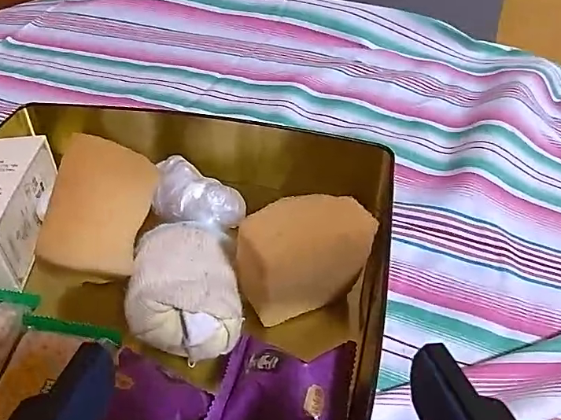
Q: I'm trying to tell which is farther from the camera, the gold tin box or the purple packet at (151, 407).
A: gold tin box
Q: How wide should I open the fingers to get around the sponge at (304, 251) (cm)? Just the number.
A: 7.2
